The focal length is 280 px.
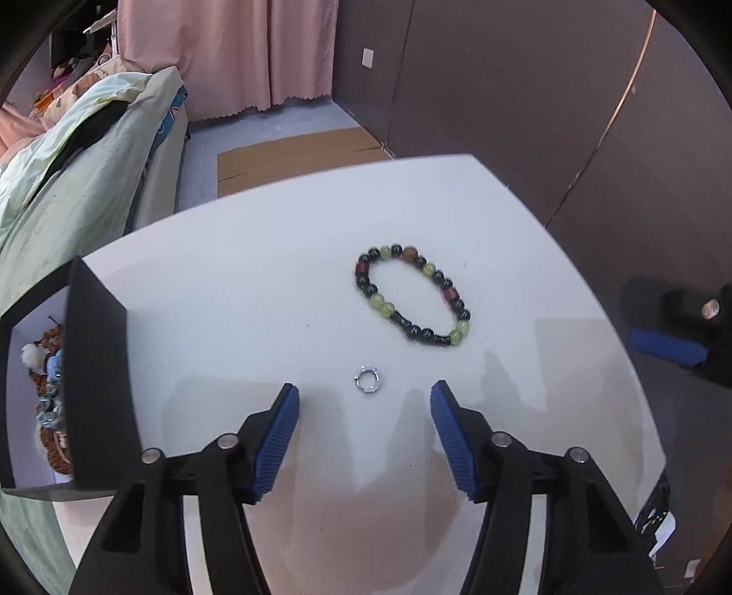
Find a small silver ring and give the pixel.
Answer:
[367,379]

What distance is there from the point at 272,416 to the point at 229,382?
0.054 meters

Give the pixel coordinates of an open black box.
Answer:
(98, 380)

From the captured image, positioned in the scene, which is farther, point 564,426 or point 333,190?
point 333,190

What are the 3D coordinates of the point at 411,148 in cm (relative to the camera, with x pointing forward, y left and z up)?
(89.4, -16.7, 60.7)

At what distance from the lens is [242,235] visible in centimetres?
17.5

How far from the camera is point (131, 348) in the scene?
0.127 meters

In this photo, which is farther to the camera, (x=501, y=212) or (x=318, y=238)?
(x=501, y=212)

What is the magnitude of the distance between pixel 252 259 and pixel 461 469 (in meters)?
0.161

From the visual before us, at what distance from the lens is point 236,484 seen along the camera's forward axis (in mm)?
60

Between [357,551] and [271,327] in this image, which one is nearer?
[357,551]

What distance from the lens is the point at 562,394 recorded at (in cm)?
14.1

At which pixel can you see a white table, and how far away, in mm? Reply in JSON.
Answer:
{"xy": [256, 284], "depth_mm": 158}

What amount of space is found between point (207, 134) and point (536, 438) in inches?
65.79

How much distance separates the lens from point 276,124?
112.9 cm

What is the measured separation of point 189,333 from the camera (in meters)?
0.138

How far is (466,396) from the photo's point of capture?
0.138 m

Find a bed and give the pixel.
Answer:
[86, 154]

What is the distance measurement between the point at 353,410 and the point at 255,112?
5.692 feet

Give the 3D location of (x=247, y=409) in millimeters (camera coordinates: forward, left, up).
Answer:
(124, 58, -47)

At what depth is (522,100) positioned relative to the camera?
0.424 m
